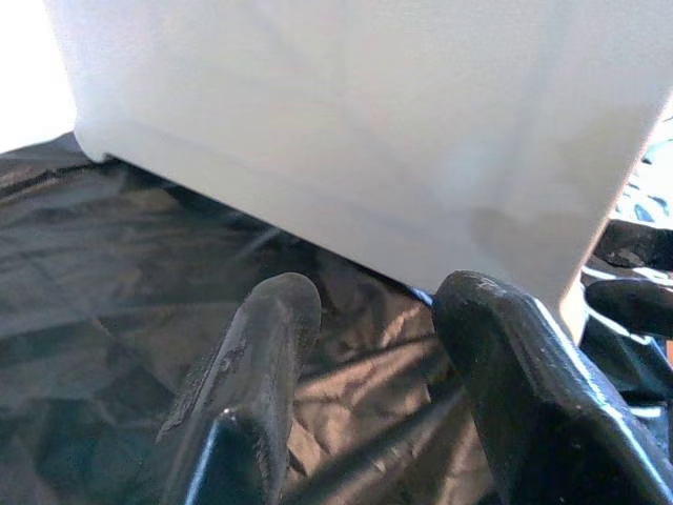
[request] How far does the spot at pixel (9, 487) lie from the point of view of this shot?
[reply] Approximately 188 mm.
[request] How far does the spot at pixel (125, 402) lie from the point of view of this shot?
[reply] Approximately 223 mm.
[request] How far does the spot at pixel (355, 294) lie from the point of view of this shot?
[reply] Approximately 298 mm.
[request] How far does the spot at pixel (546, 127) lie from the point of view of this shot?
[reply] Approximately 206 mm.
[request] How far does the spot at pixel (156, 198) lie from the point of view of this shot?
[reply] Approximately 377 mm.
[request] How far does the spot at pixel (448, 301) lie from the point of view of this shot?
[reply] Approximately 90 mm.
